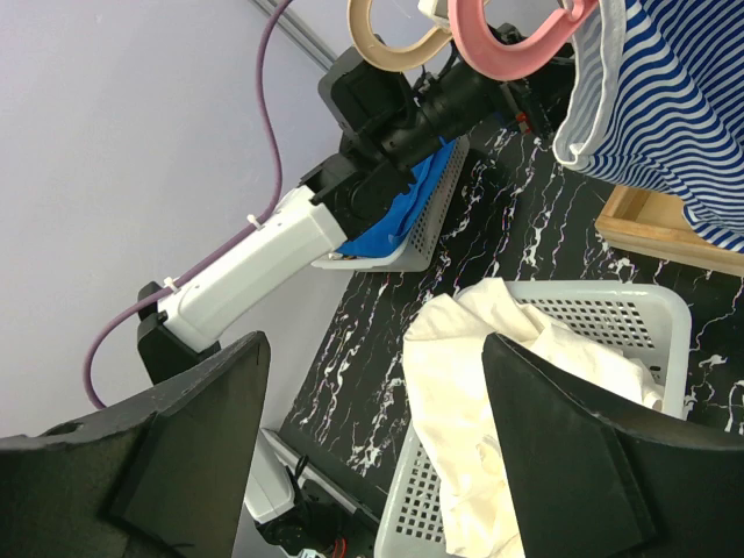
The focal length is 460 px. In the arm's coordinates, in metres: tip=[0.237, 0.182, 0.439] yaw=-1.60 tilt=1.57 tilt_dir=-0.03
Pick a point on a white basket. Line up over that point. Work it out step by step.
White basket: pixel (644, 320)
Spot straight below the gripper: (717, 537)
Offset right in the picture ≈ 0.030 m (measured parallel to the ground, though from here the point appears left of the landing spot)
Offset up in the picture ≈ 0.172 m
Picture right, in the arm's axes = (cos(yaw), sin(yaw)) = (cos(-1.60), sin(-1.60)) = (-0.029, -1.000)
Picture up, in the arm's axes = (-sin(yaw), cos(yaw)) = (1.000, -0.029)
Move = offset right · picture right + offset up · picture up = 0.030 · (-0.029, -1.000) + 0.172 · (1.000, -0.029) = (0.171, -0.035) m
Goal = tip + move = (0.237, 0.182) + (0.171, -0.035) = (0.408, 0.147) m
Distance to move = √(0.171² + (-0.035)²) = 0.175 m
Lined up before moving (within 0.02 m)? 0.175 ≥ 0.02, so no
